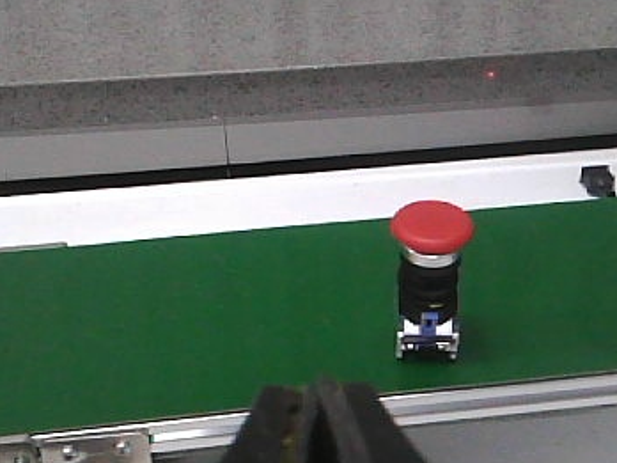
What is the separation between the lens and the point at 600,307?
0.458 meters

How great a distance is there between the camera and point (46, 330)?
0.458 meters

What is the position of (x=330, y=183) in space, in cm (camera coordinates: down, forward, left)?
(-3.9, 70.1, -1.8)

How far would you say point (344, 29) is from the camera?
2.349 ft

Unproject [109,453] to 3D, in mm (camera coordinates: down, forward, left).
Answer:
(104, 406, 93)

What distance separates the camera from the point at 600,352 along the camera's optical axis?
430mm

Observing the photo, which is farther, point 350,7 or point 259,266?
point 350,7

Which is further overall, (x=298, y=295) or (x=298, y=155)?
(x=298, y=155)

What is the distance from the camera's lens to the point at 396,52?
67.5 centimetres

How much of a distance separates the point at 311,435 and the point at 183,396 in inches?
12.60

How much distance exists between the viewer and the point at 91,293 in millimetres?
482

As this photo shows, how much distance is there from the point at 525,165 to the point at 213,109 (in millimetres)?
258

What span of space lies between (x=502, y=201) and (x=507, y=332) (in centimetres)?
24.3

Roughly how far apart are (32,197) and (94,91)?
0.107m

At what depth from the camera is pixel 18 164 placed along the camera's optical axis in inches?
27.27

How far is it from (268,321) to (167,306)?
0.058 metres

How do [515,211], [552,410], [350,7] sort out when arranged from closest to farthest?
[552,410], [515,211], [350,7]

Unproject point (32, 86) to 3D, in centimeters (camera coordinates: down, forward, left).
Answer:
(-10.7, 64.7, 20.4)

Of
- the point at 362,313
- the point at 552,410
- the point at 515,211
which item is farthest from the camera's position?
the point at 515,211

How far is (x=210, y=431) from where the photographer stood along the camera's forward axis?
0.411 metres

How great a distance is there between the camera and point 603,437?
476 mm

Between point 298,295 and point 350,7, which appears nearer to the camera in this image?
point 298,295

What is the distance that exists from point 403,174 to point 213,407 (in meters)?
0.346
